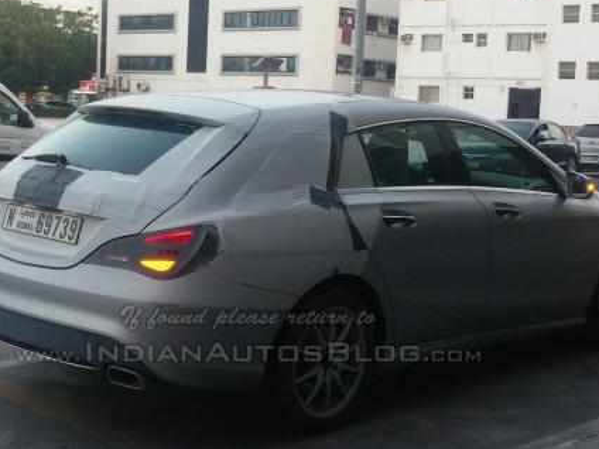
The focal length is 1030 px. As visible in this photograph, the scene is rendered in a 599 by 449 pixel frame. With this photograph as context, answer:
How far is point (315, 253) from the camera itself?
184 inches

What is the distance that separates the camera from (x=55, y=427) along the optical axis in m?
4.91

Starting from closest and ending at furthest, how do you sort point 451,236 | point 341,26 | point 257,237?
point 257,237 → point 451,236 → point 341,26

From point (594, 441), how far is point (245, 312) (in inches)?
66.4

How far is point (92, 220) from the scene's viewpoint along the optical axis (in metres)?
4.55

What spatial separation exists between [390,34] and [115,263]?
69.0 metres

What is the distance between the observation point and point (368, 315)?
4979mm

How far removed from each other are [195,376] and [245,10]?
70620mm

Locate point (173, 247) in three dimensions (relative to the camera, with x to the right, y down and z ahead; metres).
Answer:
(-0.53, 0.10, 4.35)

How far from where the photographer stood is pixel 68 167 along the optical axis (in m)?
4.89

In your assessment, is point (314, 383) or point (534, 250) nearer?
point (314, 383)

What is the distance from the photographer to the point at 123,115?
512 centimetres

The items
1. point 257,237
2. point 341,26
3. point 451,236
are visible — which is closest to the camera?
point 257,237

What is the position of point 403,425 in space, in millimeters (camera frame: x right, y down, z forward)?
(517, 1002, 5159)

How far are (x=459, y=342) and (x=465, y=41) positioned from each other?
54360 millimetres

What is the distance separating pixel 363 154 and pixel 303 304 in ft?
2.98

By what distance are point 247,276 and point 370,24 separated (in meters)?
67.7

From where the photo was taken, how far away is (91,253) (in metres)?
4.50

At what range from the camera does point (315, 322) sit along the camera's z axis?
4.75 m

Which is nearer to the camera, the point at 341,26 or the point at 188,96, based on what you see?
the point at 188,96

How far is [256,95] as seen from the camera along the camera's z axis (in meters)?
5.41

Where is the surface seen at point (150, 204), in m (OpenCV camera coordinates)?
(-0.64, -0.09, 4.45)

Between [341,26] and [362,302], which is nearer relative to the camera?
[362,302]
